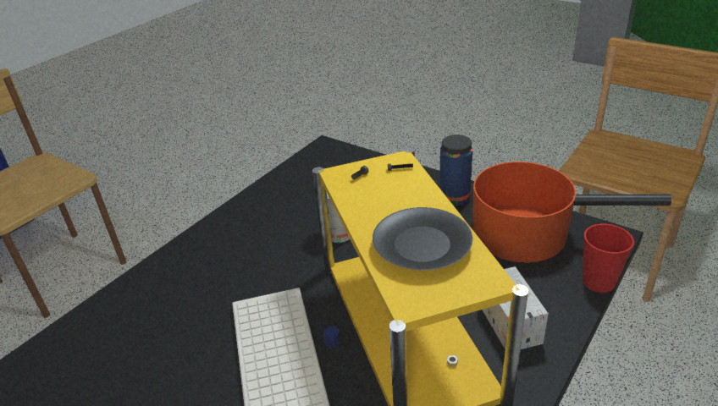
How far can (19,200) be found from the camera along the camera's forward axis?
2.335 m

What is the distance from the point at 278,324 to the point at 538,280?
0.501m

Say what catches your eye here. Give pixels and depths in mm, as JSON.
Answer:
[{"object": "cup", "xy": [602, 262], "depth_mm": 1069}, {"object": "pot", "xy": [533, 200], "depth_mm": 1328}, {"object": "jar", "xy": [455, 168], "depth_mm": 1302}, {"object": "cylinder", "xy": [331, 337], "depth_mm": 1040}]

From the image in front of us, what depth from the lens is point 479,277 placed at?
0.824m

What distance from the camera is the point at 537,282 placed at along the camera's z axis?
1152mm

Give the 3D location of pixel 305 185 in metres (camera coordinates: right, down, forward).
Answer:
(-0.132, -0.043, 1.477)

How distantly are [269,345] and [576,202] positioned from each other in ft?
2.116

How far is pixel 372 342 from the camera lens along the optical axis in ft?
3.393

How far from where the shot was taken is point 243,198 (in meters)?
1.449

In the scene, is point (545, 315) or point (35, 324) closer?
point (545, 315)

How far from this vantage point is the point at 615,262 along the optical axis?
3.485 feet

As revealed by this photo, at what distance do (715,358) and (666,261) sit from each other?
50.5 centimetres

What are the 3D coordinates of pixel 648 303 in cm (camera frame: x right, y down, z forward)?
(111.0, 38.5, 230.5)

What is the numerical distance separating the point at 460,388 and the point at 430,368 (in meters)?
0.060

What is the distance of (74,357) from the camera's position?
1.071 m

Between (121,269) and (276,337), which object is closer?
(276,337)

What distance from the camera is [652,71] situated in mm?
2244

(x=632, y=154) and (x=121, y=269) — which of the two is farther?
(x=121, y=269)
